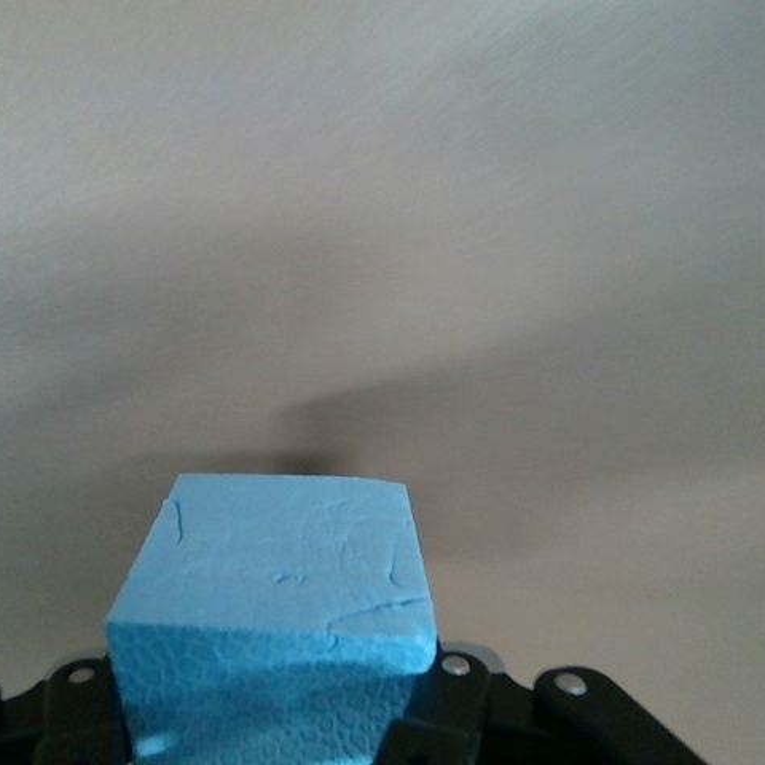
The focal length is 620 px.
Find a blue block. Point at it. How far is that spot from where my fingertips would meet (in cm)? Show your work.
Where the fingertips would meet: at (285, 609), depth ≈ 16.4 cm
Blue block: at (270, 622), depth ≈ 11.2 cm
Ahead = object depth - fingertip depth = 11.2 - 16.4 = -5.2 cm
Right of the fingertips ≈ 0.1 cm
Down from the fingertips ≈ -1.6 cm
Total distance = √(ahead² + right² + down²) = √((-5.2)² + 0.1² + (-1.6)²) = 5.4 cm
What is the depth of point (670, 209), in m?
0.18
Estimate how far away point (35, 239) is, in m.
0.18
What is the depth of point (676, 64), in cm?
16.3
